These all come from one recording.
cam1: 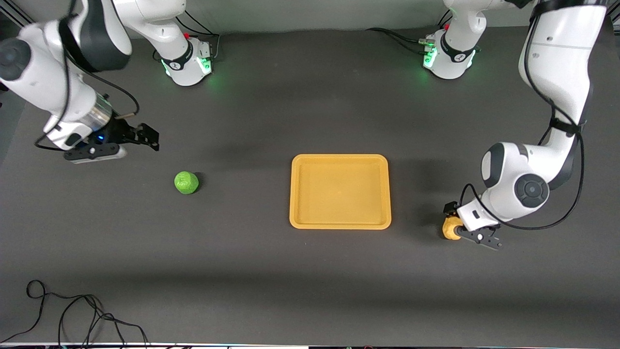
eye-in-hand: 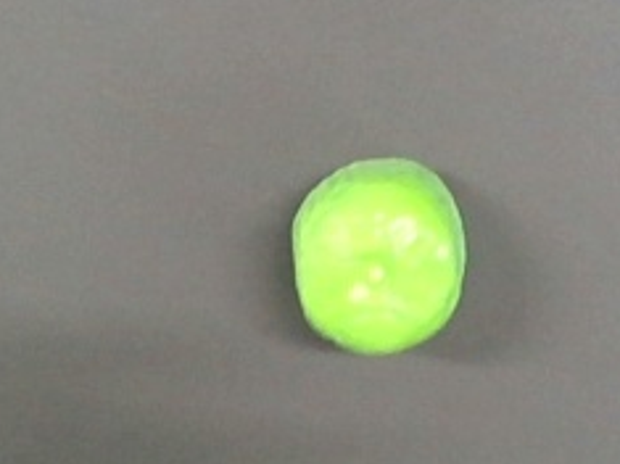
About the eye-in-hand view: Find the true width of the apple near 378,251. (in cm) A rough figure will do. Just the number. 7
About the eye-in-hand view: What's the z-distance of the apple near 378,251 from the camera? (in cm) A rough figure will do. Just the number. 38
